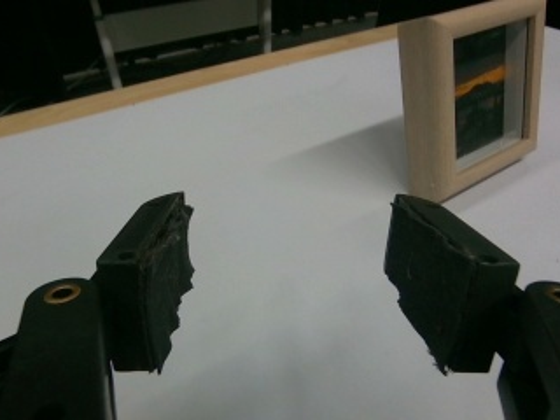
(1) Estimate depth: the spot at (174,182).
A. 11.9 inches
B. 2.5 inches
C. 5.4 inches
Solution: A. 11.9 inches
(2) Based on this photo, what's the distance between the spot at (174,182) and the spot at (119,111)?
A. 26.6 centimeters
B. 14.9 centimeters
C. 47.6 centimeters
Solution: B. 14.9 centimeters
